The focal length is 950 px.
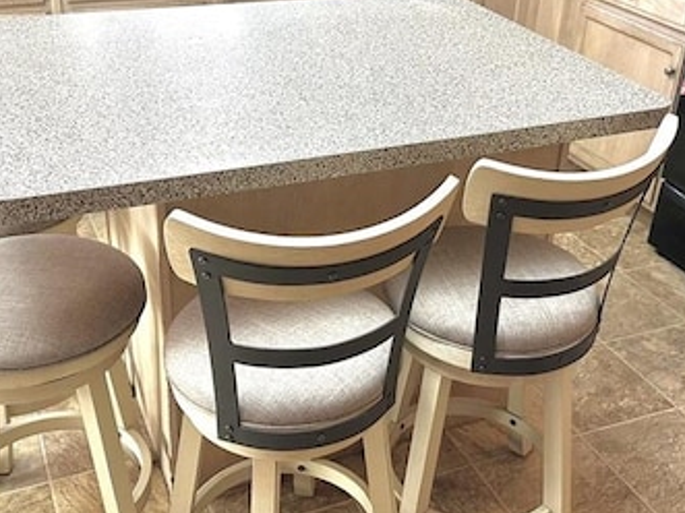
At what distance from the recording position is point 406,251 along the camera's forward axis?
1.26 metres

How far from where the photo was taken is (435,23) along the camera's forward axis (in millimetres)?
2069

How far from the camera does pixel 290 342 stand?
1.43m

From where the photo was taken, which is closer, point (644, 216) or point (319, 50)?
point (319, 50)

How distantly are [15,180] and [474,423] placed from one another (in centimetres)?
136

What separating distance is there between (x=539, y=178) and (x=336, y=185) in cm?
54

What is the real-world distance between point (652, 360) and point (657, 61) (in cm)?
101

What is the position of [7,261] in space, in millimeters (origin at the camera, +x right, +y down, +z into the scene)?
(-577, 8, 1629)

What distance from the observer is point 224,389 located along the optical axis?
134 centimetres

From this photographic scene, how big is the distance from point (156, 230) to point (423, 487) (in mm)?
673

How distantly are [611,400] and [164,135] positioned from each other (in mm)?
1468

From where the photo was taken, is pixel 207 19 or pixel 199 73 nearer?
pixel 199 73

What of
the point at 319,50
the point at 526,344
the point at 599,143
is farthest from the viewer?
the point at 599,143

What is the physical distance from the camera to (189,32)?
1.95 meters

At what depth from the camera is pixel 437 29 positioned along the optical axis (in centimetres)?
202

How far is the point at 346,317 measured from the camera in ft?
4.93

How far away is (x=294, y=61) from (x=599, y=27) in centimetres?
177

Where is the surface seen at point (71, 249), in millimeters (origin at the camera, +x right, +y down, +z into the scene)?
(-480, -13, 1676)

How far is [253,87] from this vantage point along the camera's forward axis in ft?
5.46

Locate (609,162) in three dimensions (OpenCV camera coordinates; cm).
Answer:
(94, -33, 332)

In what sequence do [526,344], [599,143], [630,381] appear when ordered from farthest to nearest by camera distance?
[599,143] > [630,381] > [526,344]

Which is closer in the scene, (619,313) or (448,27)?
(448,27)

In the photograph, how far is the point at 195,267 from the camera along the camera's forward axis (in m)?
1.20
